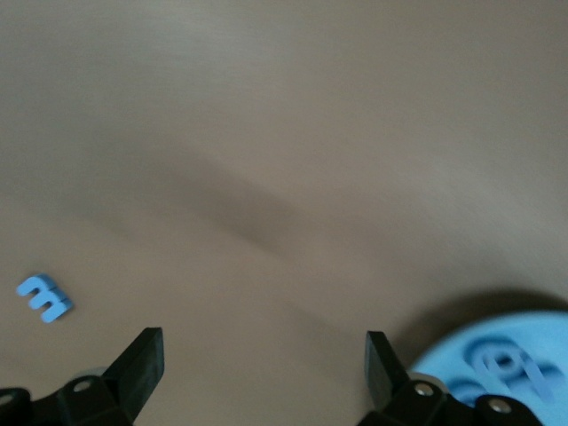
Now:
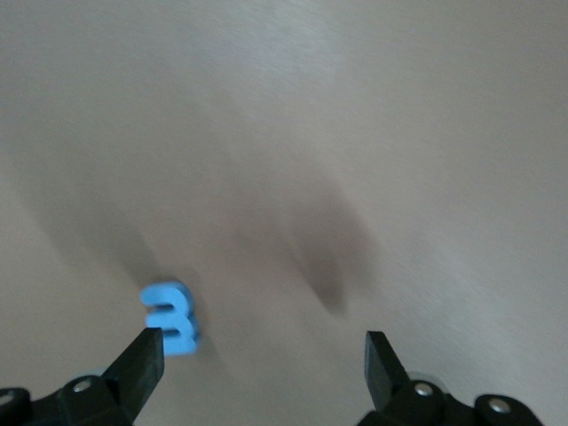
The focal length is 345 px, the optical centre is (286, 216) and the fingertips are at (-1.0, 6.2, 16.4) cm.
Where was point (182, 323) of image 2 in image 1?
[47, 296]
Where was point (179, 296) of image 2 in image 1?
[40, 282]
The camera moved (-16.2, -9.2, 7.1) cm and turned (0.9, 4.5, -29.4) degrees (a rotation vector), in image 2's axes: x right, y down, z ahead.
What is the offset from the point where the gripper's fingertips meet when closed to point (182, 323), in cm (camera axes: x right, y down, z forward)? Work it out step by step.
Match in image 1: (47, 296)
Lens distortion: small
Corrected for the turn = (47, 296) rotated by (-0.9, -4.5, 29.4) degrees = (-6, 164)
Disparity in x = -6 - 182 = -188 px
Pixels from centre = -6 - 286 = -292 px
Depth = (focal length * move right - pixels from centre * move ahead) / disparity = (345 * (-16.2) - (-292) * 7.1) / (-188) = (-5589 - (-2073.2)) / (-188) = -3515.8 / (-188) = 18.7 cm
Right of the camera = (x - centre x) * depth / focal length = (182 - 286) * 18.7 / 345 = -5.6 cm
Down from the camera = (y - centre y) * depth / focal length = (323 - 216) * 18.7 / 345 = 5.8 cm
From the fingertips = (right, down, depth) - fingertips = (-5.6, 5.8, 18.7) - (-1.0, 6.2, 16.4) = (-4.6, -0.4, 2.3) cm
If I closed now, would that point be between the fingertips? no
